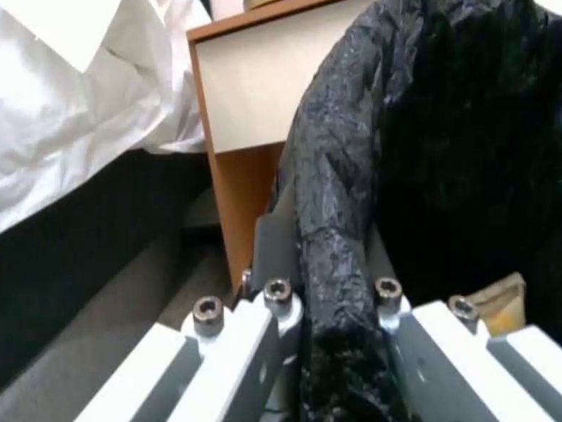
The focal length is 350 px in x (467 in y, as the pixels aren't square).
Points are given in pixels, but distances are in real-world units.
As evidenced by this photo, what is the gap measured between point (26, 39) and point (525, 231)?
432 mm

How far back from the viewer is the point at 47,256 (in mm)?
413

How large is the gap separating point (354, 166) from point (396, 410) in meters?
0.054

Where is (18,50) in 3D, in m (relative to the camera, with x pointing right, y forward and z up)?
(-0.252, 0.330, 0.115)

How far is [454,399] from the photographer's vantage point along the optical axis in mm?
71

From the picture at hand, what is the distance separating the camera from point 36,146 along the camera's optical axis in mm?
357

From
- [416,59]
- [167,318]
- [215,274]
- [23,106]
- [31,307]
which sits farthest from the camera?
[215,274]

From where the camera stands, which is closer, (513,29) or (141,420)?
(141,420)

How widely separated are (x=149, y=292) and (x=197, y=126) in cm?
29.1

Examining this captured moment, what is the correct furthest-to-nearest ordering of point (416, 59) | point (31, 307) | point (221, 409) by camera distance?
point (31, 307), point (416, 59), point (221, 409)

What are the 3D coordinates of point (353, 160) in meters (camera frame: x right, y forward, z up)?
(0.023, 0.110, 0.012)

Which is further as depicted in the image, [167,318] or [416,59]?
[167,318]

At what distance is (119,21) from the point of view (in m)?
0.402

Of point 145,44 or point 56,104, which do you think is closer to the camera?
point 56,104

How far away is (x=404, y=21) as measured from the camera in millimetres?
144

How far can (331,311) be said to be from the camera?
83 millimetres

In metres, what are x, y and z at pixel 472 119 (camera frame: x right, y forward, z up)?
(0.097, 0.176, 0.035)

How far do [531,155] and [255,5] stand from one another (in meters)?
0.503

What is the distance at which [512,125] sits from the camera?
0.178m

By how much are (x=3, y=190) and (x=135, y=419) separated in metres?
0.363

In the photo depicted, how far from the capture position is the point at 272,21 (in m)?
0.545

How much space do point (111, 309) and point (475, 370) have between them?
620 mm

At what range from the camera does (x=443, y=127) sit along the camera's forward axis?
6.85 inches
